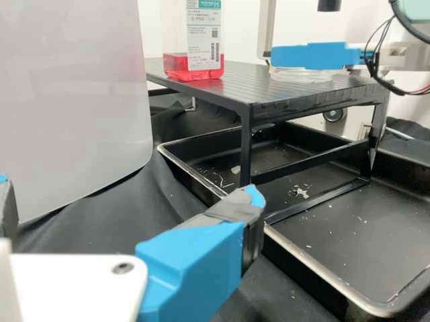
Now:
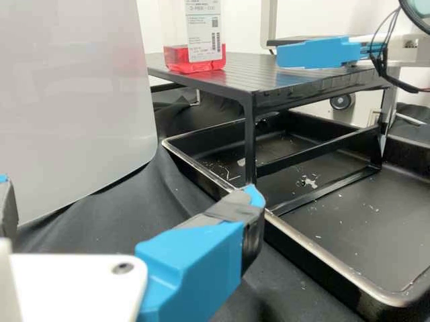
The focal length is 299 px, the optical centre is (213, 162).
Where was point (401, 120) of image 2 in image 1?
[390, 134]
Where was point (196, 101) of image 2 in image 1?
[191, 107]
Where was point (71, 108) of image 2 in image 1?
[69, 111]
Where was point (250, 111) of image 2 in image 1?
[247, 122]
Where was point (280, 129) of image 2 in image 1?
[274, 138]
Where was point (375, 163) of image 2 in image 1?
[364, 175]
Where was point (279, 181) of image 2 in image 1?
[272, 190]
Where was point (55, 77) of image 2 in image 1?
[55, 80]
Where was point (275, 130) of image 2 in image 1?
[269, 139]
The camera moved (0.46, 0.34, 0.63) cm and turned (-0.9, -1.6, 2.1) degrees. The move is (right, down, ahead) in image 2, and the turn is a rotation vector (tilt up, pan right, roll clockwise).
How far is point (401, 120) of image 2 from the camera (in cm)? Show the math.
Same point in image 1: (390, 134)
Lens distortion: small
Without the rotation = (390, 134) rotated by (0.9, 1.6, -2.1) degrees = (401, 122)
Shift in y = 122 - 120 = 2 px, too small to triangulate
Estimated depth ~ 64.6 cm
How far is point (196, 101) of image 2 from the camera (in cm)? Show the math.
Same point in image 1: (191, 107)
Lens distortion: small
Without the rotation = (191, 107) rotated by (0.9, 1.6, -2.1) degrees = (197, 103)
Shift in y = 103 - 101 = 2 px, too small to triangulate
Estimated depth ~ 88.9 cm
